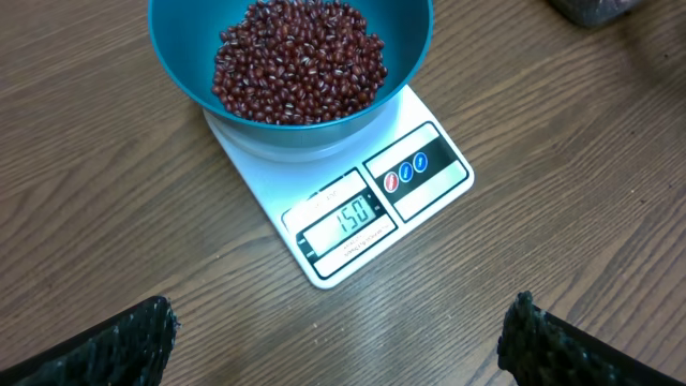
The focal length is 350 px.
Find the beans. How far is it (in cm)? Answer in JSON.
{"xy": [295, 59], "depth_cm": 23.9}
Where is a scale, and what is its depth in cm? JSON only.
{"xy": [430, 176], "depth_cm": 26.8}
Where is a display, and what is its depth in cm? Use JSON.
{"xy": [345, 219], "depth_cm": 25.3}
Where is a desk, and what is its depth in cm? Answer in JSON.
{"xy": [107, 214], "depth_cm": 26.2}
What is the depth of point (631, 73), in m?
0.33
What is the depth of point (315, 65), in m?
0.24
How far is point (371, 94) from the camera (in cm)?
25.2
